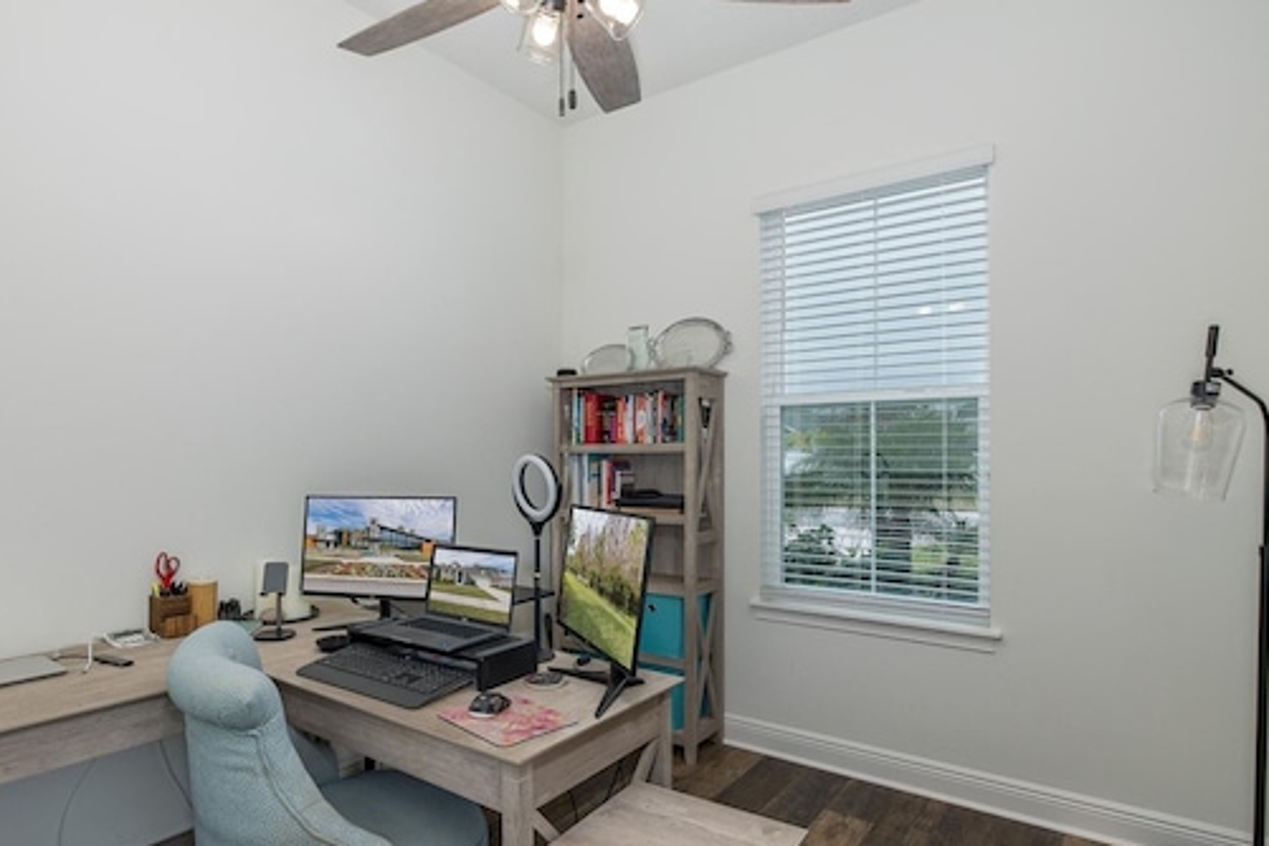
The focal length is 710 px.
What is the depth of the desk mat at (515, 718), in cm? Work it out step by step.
Opposite edges: (437, 713), (575, 723)
True size ≈ 30.9 cm
Size in the image = √((575 − 437)² + (723 − 713)²) = 138 px
Distance from the camera = focal length × true size ÷ size in the image = 710 × 30.9 ÷ 138 = 159.0 cm
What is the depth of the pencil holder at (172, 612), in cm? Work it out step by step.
Opposite edges: (147, 616), (196, 616)
True size ≈ 15.2 cm
Size in the image = 196 − 147 = 49 px
Distance from the camera = focal length × true size ÷ size in the image = 710 × 15.2 ÷ 49 = 220.2 cm
